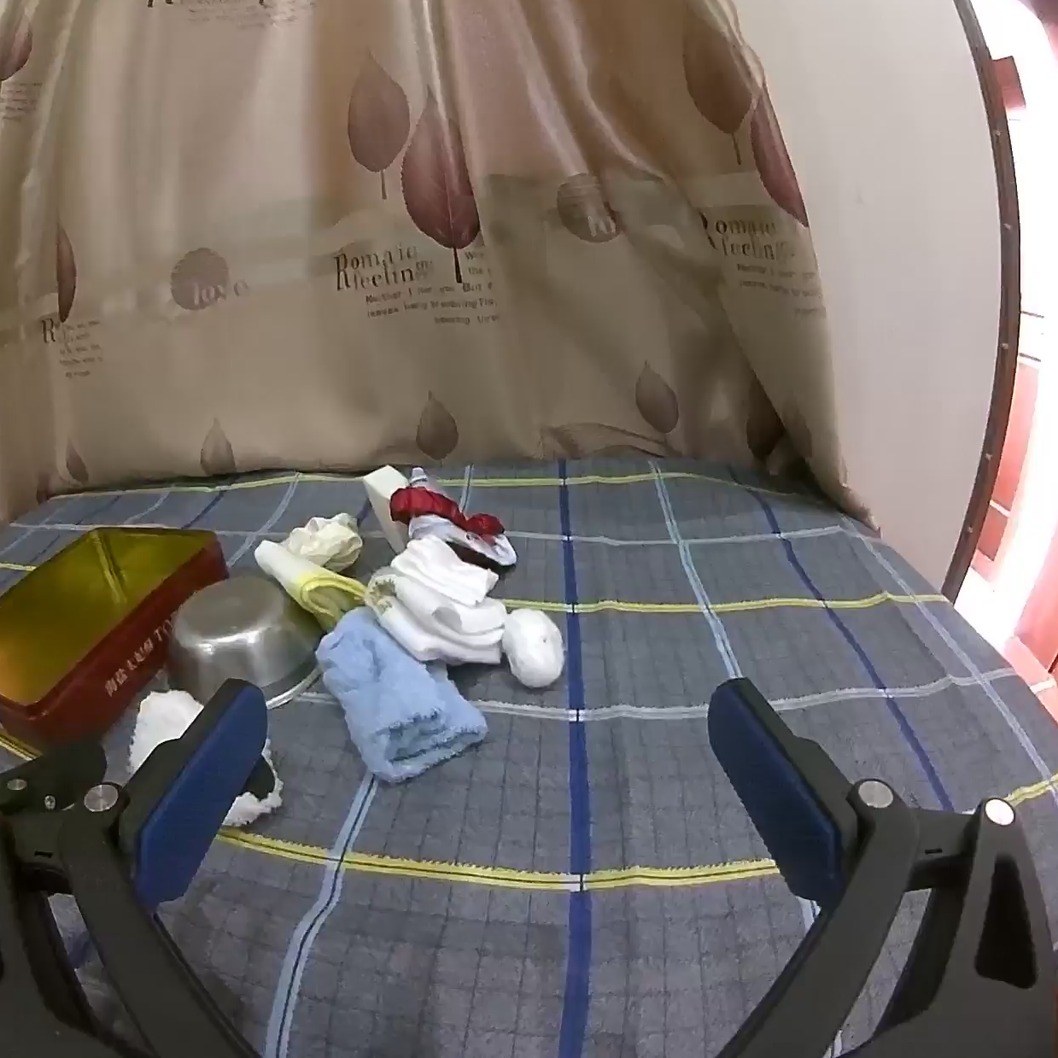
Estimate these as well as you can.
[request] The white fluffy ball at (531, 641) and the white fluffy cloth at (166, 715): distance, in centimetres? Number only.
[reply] 20.4
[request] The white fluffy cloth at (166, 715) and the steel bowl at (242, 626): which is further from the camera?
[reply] steel bowl
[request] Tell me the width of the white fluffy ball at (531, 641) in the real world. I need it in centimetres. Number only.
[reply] 3.6
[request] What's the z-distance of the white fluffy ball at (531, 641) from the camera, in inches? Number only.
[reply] 11.9
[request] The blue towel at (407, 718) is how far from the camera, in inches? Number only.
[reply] 9.2
